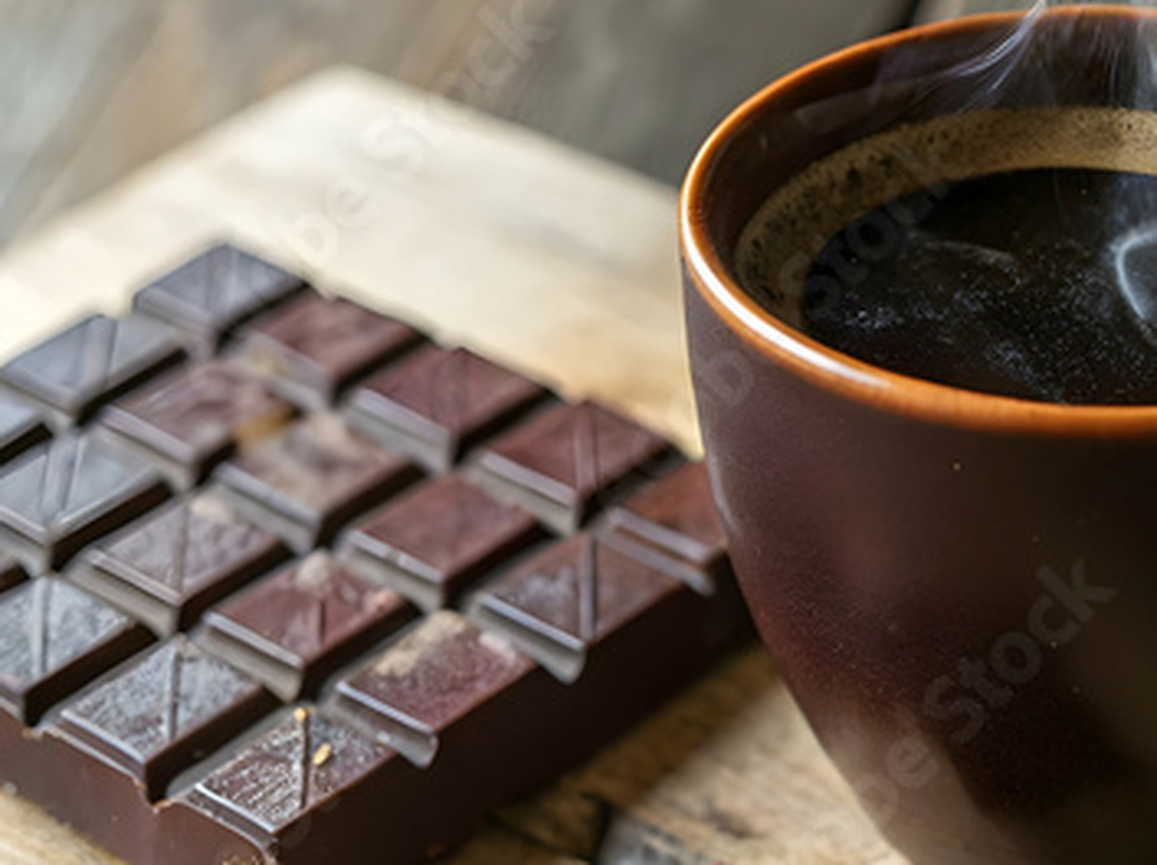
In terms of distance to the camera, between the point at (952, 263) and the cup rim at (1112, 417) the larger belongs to the point at (952, 263).
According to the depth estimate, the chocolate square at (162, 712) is 361mm from the camera.
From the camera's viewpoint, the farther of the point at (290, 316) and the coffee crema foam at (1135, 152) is the point at (290, 316).
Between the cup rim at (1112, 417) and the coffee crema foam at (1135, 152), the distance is 68mm.
